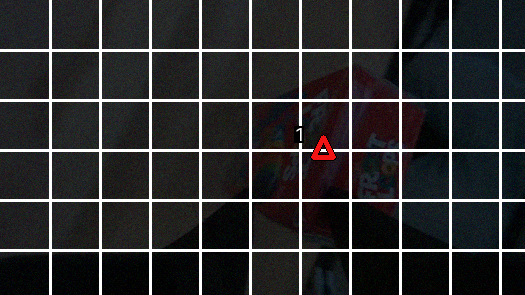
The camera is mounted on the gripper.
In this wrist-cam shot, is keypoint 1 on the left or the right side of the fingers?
right

